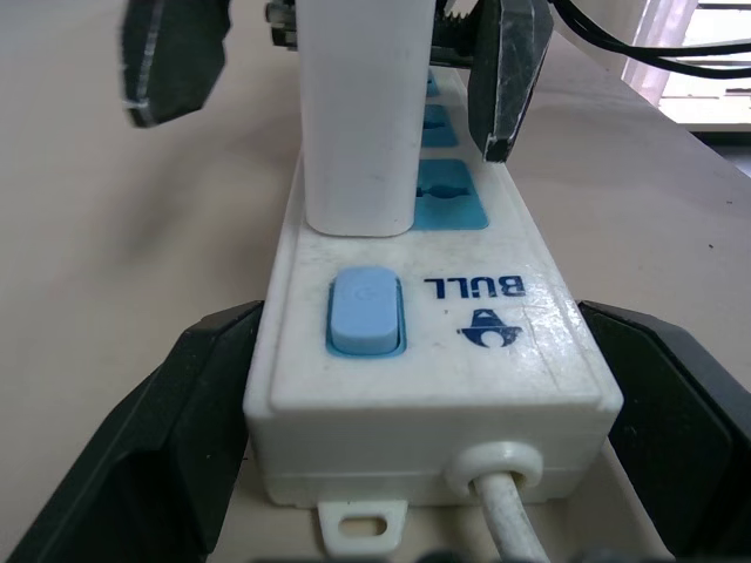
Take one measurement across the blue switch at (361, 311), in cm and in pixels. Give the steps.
Physical size: about 1.2 cm
Endpoints: (330, 311), (401, 311)
Apparent size = 401 - 330 = 71 px
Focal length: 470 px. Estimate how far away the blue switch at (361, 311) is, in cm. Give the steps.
Depth = focal length * physical size / apparent size = 470 * 1.2 / 71 = 7.9 cm
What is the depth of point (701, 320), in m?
0.122
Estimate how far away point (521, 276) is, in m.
0.090
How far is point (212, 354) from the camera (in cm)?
7.4
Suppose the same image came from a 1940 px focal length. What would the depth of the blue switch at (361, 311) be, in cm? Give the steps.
Depth = focal length * physical size / apparent size = 1940 * 1.2 / 71 = 32.8 cm
